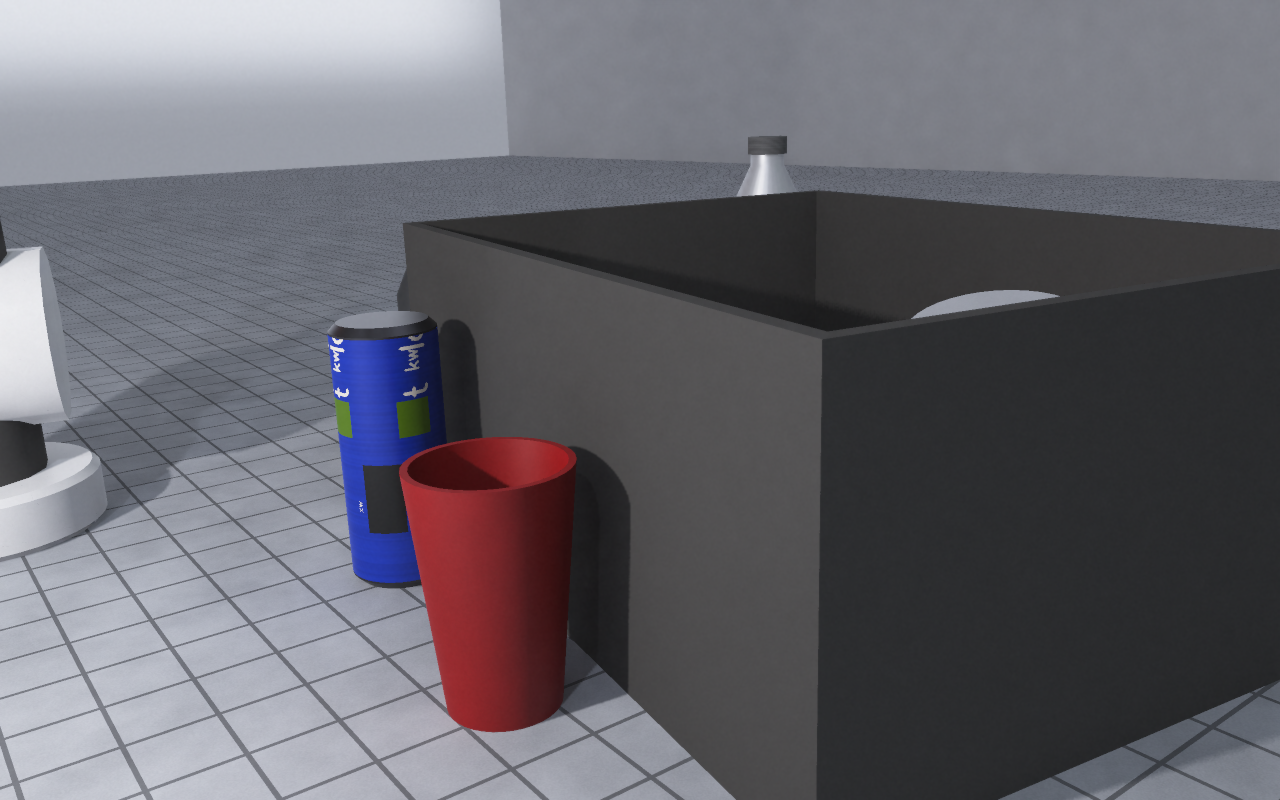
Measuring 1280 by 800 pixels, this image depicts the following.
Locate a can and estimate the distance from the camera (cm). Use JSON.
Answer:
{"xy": [384, 431], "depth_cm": 52.4}

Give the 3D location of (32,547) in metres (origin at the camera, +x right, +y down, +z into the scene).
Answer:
(-0.339, 0.082, 0.606)

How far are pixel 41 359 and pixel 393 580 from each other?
23.9 centimetres

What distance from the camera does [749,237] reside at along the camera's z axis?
0.740m

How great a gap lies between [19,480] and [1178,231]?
0.634 meters

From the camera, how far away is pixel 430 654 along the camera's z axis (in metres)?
0.482

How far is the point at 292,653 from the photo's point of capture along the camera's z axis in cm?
48.7

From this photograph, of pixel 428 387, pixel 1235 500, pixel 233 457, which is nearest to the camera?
pixel 1235 500

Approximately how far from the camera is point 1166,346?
0.360 meters

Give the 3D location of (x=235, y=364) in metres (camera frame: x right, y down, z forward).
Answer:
(-0.395, -0.035, 1.060)

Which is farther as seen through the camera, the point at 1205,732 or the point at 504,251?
the point at 504,251

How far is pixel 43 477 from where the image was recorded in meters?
0.629

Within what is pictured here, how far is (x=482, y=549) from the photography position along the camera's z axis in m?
0.391

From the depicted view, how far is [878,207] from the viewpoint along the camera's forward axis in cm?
70.3

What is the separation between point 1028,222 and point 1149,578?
0.268 metres

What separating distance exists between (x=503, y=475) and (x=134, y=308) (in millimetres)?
1128

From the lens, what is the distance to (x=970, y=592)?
341mm

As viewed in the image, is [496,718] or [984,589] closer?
[984,589]
